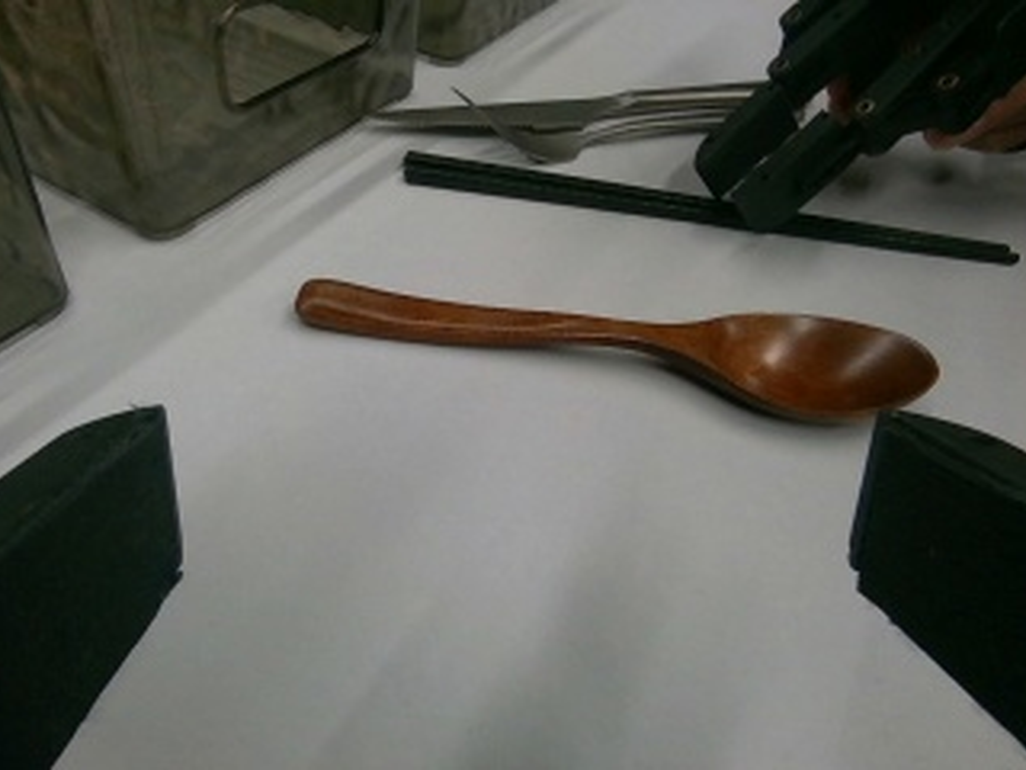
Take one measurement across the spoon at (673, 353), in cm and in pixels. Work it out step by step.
Physical span ~ 18.4 cm
Edges: (298, 312), (935, 383)
Apparent span = sqrt((935 - 298)**2 + (383 - 312)**2) = 641 px
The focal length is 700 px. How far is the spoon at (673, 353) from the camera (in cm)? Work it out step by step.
Distance from the camera = focal length * physical span / apparent span = 700 * 18.4 / 641 = 20.1 cm
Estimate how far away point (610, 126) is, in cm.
31.1
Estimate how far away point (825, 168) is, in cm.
24.1
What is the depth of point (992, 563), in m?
0.066
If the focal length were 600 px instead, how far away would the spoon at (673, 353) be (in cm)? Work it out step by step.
Distance from the camera = focal length * physical span / apparent span = 600 * 18.4 / 641 = 17.2 cm
